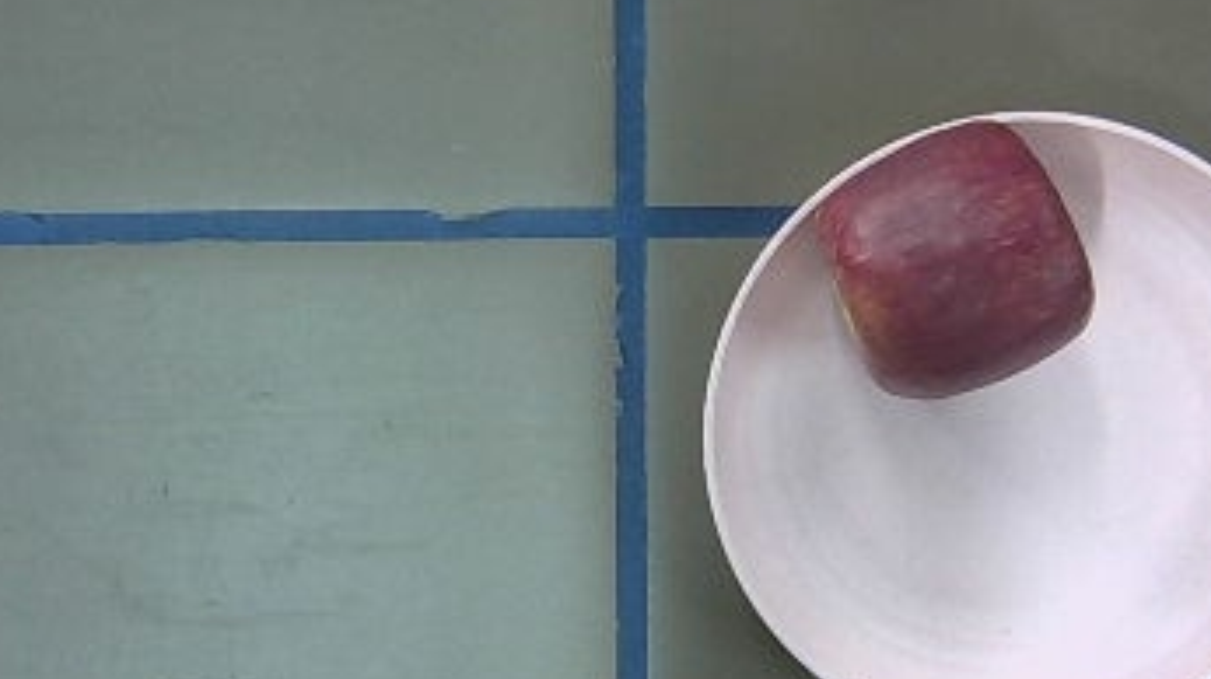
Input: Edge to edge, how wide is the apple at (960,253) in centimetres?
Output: Looks like 6.8 cm.
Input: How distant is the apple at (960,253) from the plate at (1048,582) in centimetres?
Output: I get 13.9 cm.
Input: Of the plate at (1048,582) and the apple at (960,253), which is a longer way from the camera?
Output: It's the plate.
